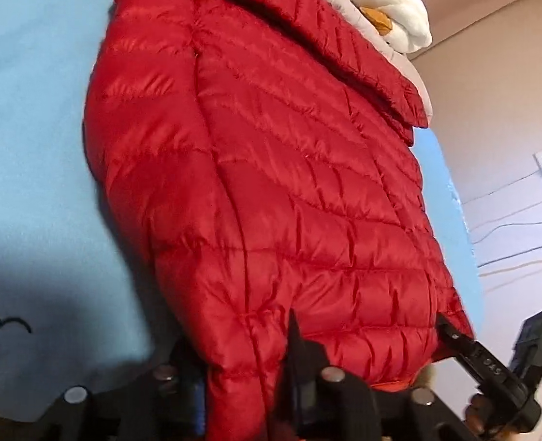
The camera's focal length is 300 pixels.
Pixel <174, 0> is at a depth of 14.6 centimeters.
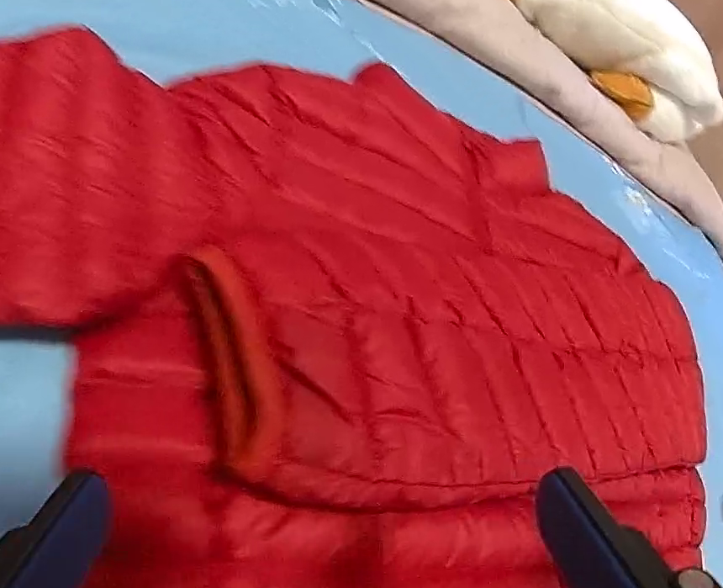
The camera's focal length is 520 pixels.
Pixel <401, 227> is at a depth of 29.0 centimeters.
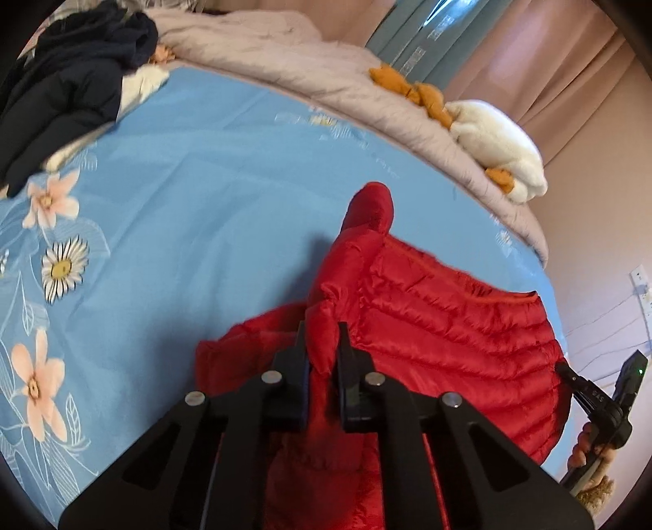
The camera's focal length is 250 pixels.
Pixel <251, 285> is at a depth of 20.8 centimeters.
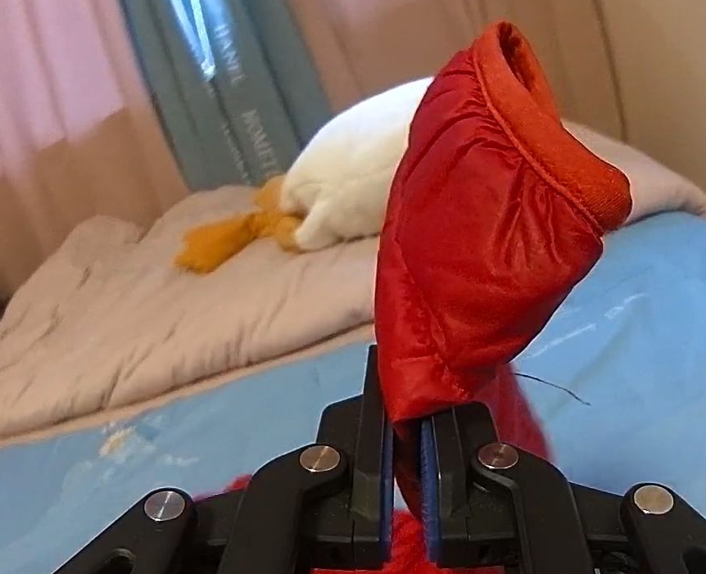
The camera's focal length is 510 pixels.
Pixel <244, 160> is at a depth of 140.3 centimeters.
